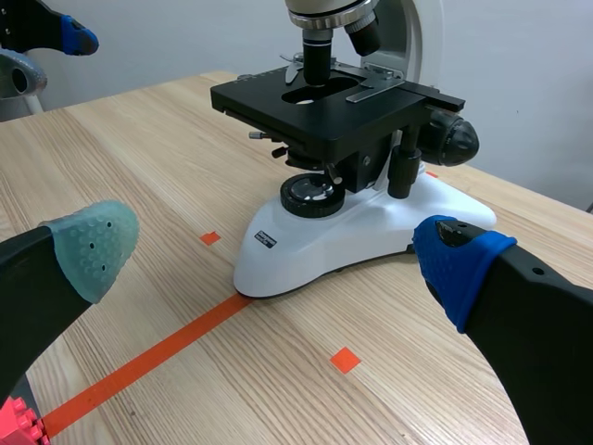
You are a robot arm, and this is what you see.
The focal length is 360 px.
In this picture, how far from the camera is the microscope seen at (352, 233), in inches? about 14.2 inches
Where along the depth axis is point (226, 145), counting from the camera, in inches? about 24.7 inches
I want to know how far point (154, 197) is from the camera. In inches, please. about 19.9 inches
